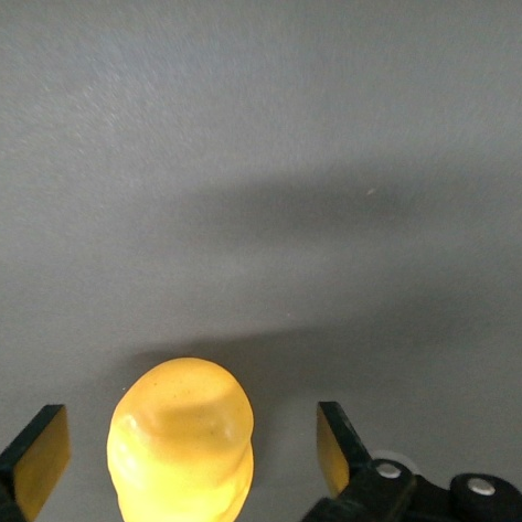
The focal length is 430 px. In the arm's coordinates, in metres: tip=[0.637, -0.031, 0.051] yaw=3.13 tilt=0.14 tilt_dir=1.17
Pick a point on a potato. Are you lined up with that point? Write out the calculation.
Potato: pixel (183, 441)
Going straight down, the gripper lands at: (196, 417)
Error right in the picture ≈ -0.005 m
Error up in the picture ≈ -0.008 m
Picture right, in the arm's axes = (cos(yaw), sin(yaw)) = (cos(3.13), sin(3.13)) = (-1.000, 0.012)
Picture up, in the arm's axes = (-sin(yaw), cos(yaw)) = (-0.012, -1.000)
Move = error right · picture right + error up · picture up = -0.005 · (-1.000, 0.012) + (-0.008) · (-0.012, -1.000) = (0.005, 0.008) m
Goal = tip + move = (0.637, -0.031) + (0.005, 0.008) = (0.642, -0.023) m
Length of the move = √(0.005² + 0.008²) = 0.009 m
Lined up (within 0.02 m)? 0.009 < 0.02, so yes
